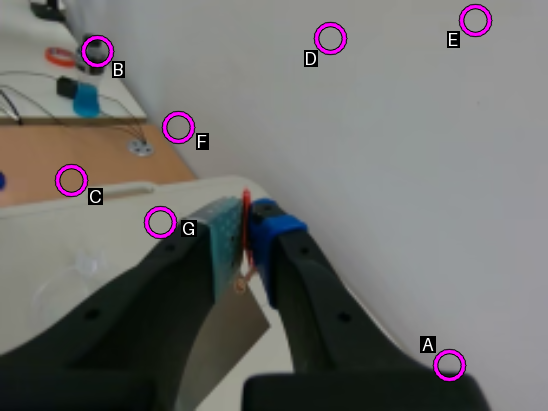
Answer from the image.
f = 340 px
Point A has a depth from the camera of 58.1 centimetres.
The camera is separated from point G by 52.8 centimetres.
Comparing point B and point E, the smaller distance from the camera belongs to point E.
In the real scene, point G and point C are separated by 41.4 centimetres, point to point.
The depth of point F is 100.9 centimetres.
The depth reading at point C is 79.2 centimetres.
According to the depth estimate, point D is 60.9 centimetres from the camera.
